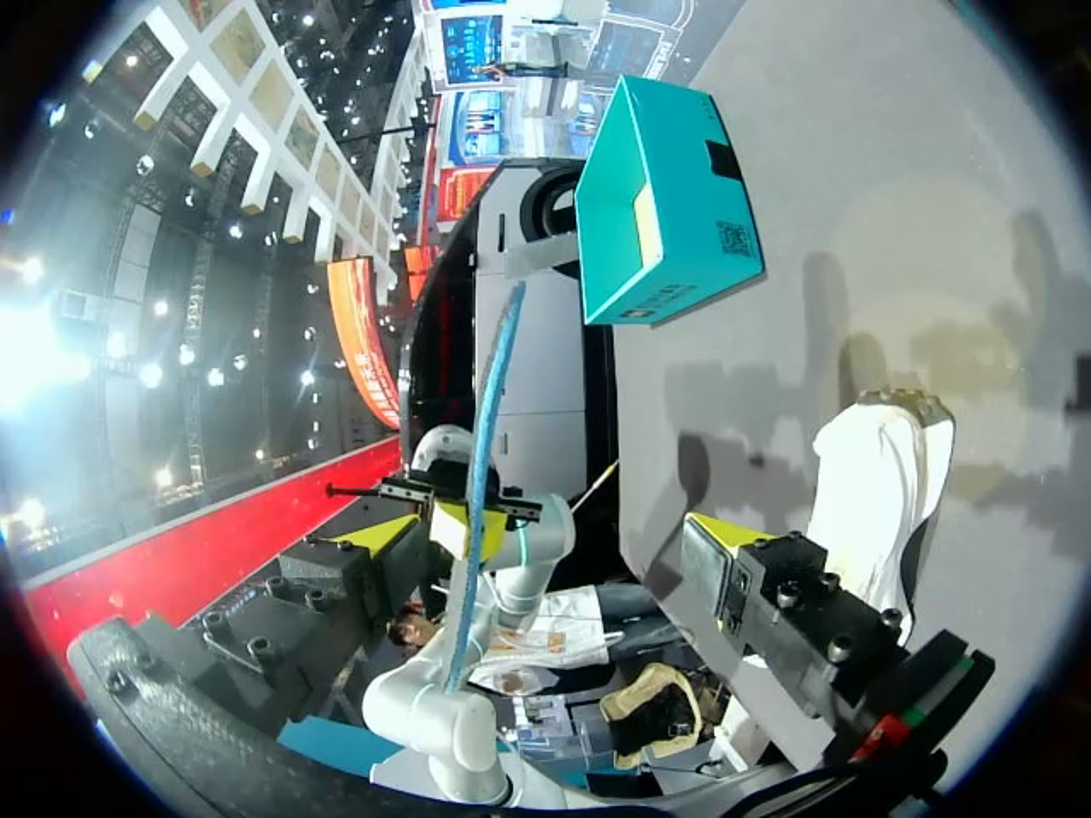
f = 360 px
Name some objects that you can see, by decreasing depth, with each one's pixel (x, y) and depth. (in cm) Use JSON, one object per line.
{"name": "orange banner", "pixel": [420, 259], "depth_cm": 665.4}
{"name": "orange banner", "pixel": [459, 186], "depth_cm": 659.3}
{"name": "orange banner", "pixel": [352, 297], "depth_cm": 619.3}
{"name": "blue display screen", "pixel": [478, 133], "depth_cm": 618.7}
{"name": "blue display screen", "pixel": [582, 130], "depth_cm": 489.4}
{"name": "white cabinet", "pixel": [546, 374], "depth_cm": 264.9}
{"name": "white cabinet", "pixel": [531, 452], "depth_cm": 260.8}
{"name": "white cabinet", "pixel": [508, 184], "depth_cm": 260.0}
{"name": "teal cardboard box", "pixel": [667, 225], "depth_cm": 33.6}

